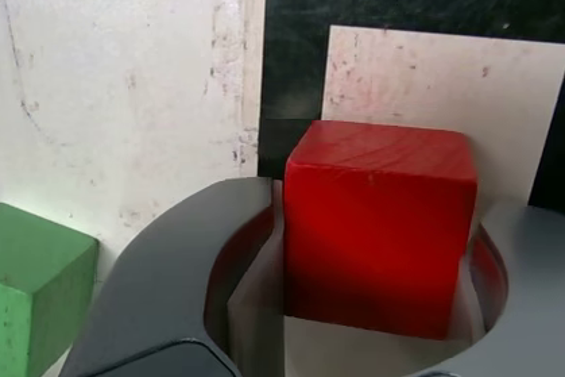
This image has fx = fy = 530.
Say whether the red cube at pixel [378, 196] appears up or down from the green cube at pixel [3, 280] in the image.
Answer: up
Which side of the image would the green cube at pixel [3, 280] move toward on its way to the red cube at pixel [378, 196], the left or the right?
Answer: right
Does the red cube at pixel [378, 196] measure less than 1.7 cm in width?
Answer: no
